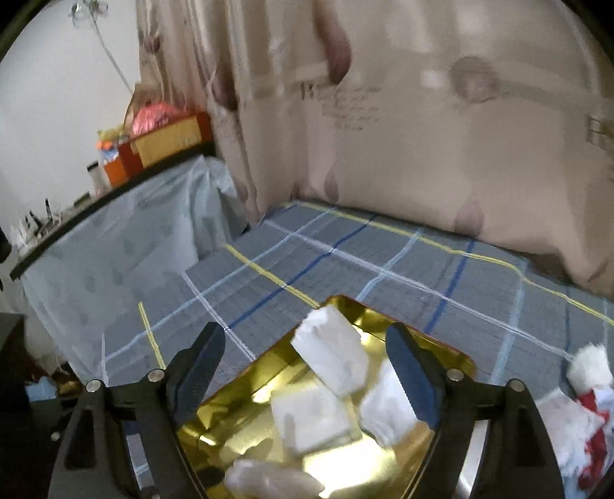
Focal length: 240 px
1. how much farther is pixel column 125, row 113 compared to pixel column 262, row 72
35.5 cm
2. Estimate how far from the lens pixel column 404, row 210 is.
41.5 cm
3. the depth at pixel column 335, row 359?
18.6 cm
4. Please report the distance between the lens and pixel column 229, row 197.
86.0 cm
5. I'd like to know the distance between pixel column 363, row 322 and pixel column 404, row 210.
24.7 cm
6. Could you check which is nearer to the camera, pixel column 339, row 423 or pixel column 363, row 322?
pixel column 339, row 423
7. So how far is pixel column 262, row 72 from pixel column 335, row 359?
54.1 cm
